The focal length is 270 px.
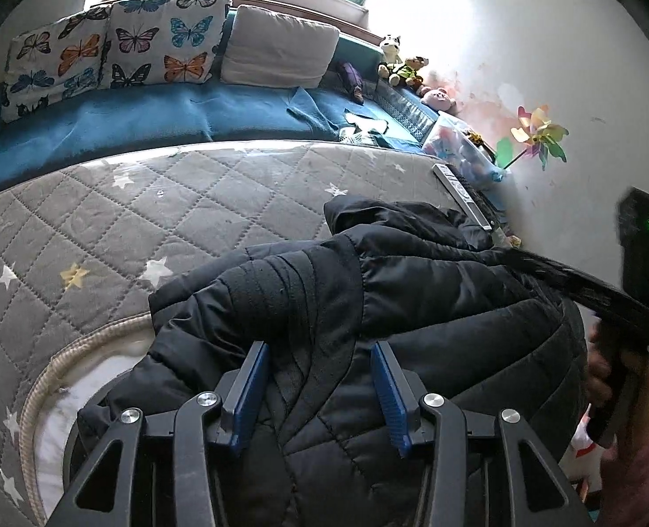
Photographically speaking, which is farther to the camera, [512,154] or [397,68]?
[397,68]

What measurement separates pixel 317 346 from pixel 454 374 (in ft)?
0.277

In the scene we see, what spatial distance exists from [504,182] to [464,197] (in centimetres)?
106.7

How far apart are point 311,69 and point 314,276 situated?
1.544 m

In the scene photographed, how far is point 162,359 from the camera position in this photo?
0.110 m

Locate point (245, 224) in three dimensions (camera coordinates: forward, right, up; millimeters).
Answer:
(246, -74, 37)

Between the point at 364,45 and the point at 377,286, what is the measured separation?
6.101 feet

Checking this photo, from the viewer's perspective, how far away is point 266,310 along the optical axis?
13.5 cm

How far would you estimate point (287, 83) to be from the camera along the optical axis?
1.223 m

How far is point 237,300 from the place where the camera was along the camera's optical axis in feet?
0.431

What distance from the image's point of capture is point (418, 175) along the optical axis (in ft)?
1.501

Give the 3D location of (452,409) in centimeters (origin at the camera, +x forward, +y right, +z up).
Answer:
(6.7, 3.9, -4.4)

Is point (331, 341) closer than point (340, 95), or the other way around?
point (331, 341)

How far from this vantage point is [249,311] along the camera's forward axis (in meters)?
0.132

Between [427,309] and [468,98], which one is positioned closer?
[427,309]

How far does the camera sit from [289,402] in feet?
0.399

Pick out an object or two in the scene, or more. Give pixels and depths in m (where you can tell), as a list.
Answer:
- pinwheel (536, 136)
- grey star-quilted mattress (165, 209): 0.221 m
- black quilted puffer jacket (408, 288): 0.161 m

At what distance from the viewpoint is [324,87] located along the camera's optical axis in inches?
55.02
